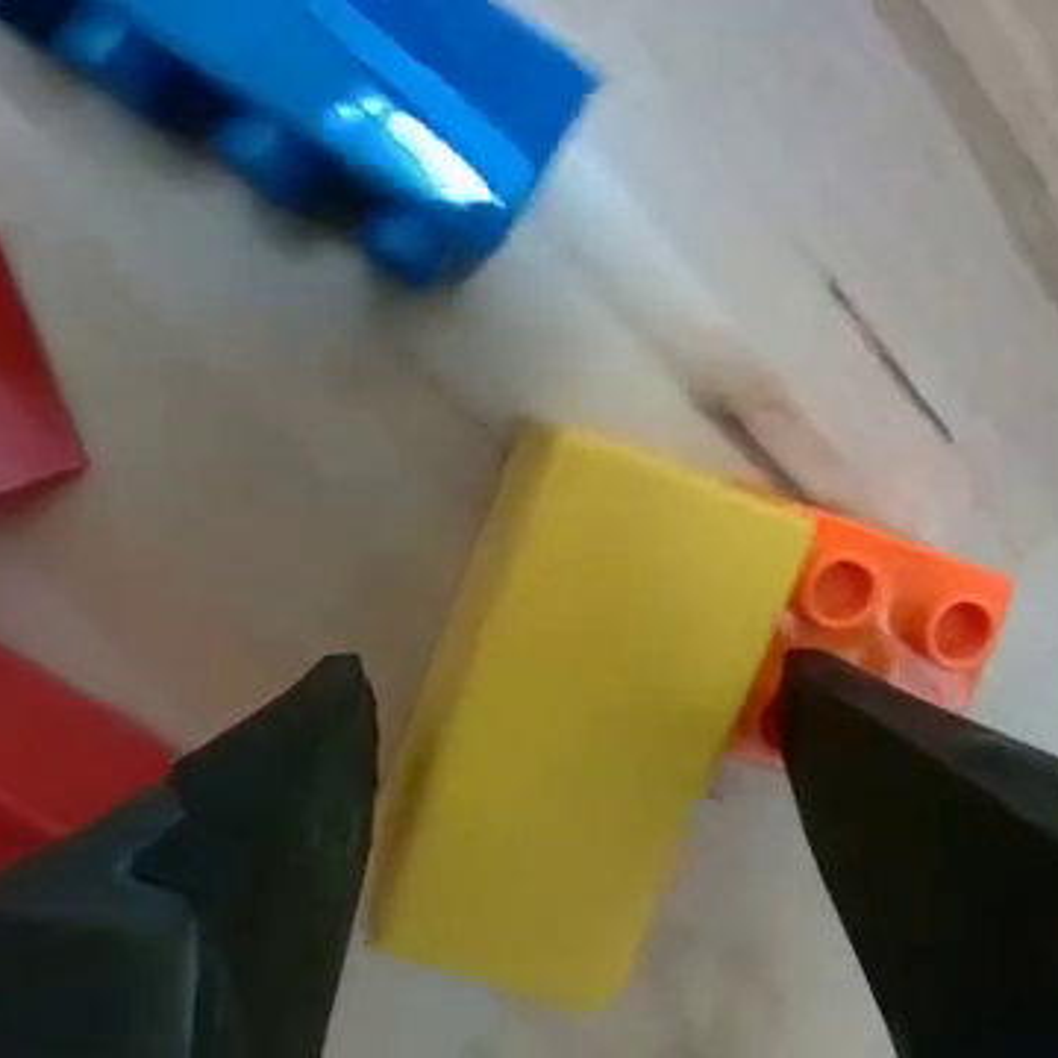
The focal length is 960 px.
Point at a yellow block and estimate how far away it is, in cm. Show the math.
Pixel: (577, 706)
Opposite edges: (470, 976), (675, 463)
Size in the image = sqrt((675 - 470)^2 + (976 - 463)^2) = 552 px
True size: about 5.9 cm
Distance from the camera = focal length * true size / size in the image = 960 * 5.9 / 552 = 10.3 cm
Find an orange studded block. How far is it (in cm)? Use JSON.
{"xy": [886, 618], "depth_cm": 11.2}
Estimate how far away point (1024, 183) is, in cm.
12.6
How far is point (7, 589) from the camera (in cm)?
12.3
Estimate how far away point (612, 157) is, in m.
0.120
